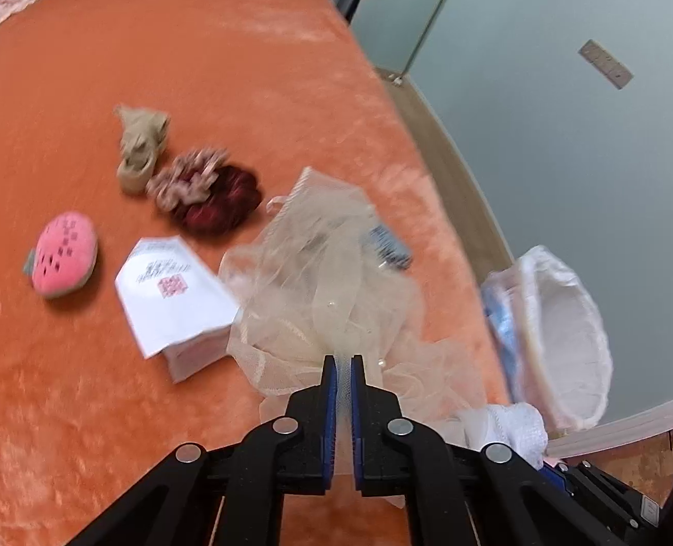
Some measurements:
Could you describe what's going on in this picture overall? A black two-fingered gripper is positioned over a sheer, cream-colored piece of fabric on a soft orange surface. Several small items lie nearby, including fabric hair ties, a pink object with dark specks and a folded white paper item. A bin with a white liner stands on the floor to the right, next to a pale blue-gray wall or panel.
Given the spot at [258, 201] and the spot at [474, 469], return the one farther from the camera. the spot at [258, 201]
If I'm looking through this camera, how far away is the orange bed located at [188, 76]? 0.352 m
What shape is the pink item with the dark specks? A rounded oval
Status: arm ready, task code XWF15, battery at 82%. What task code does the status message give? XWF15
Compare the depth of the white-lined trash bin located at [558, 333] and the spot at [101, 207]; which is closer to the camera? the spot at [101, 207]
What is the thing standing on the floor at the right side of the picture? It is a trash bin with a white liner.
